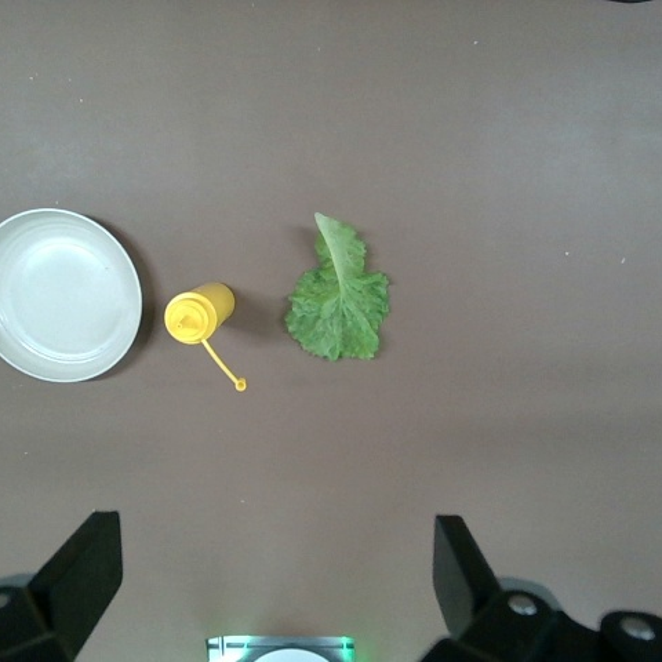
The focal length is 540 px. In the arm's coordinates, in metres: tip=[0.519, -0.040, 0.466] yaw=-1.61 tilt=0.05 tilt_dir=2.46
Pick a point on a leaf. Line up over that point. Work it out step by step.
Leaf: pixel (337, 313)
Spot straight below the gripper: (317, 322)
Gap right in the picture ≈ 0.023 m
Gap up in the picture ≈ 0.010 m
Picture right, in the arm's axes = (cos(yaw), sin(yaw)) = (cos(-1.61), sin(-1.61)) = (-0.039, -0.999)
Picture up, in the arm's axes = (-sin(yaw), cos(yaw)) = (0.999, -0.039)
Move = gap right × picture right + gap up × picture up = 0.023 × (-0.039, -0.999) + 0.010 × (0.999, -0.039) = (0.009, -0.023) m
Target = tip + move = (0.519, -0.040) + (0.009, -0.023) = (0.528, -0.063) m
Length of the move = √(0.009² + (-0.023)²) = 0.025 m
Already lined up (within 0.02 m)? 0.025 ≥ 0.02, so no
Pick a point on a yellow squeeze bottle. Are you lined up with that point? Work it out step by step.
Yellow squeeze bottle: pixel (196, 313)
Spot straight below the gripper: (317, 322)
Gap right in the picture ≈ -0.104 m
Gap up in the picture ≈ 0.027 m
Picture right, in the arm's axes = (cos(yaw), sin(yaw)) = (cos(-1.61), sin(-1.61)) = (-0.039, -0.999)
Picture up, in the arm's axes = (-sin(yaw), cos(yaw)) = (0.999, -0.039)
Move = gap right × picture right + gap up × picture up = -0.104 × (-0.039, -0.999) + 0.027 × (0.999, -0.039) = (0.031, 0.103) m
Target = tip + move = (0.519, -0.040) + (0.031, 0.103) = (0.550, 0.063) m
Length of the move = √(0.031² + 0.103²) = 0.108 m
Lined up (within 0.02 m)? 0.108 ≥ 0.02, so no
